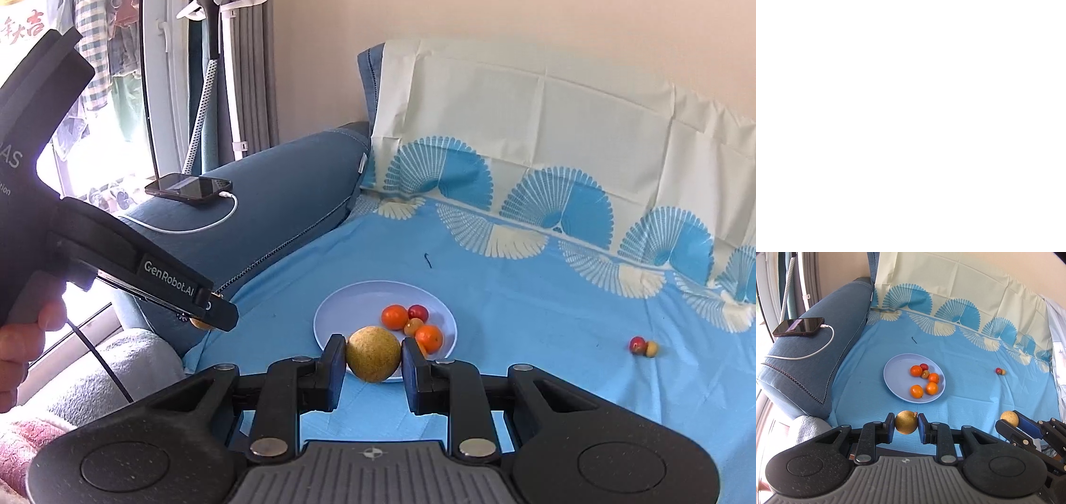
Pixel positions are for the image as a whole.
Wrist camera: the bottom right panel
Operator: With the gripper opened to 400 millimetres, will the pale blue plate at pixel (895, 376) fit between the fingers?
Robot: Yes.
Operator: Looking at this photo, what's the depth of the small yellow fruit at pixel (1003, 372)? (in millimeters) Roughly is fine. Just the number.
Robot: 552
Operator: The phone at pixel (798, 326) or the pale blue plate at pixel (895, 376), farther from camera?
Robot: pale blue plate
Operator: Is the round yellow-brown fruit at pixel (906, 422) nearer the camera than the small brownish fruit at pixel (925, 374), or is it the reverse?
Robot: round yellow-brown fruit
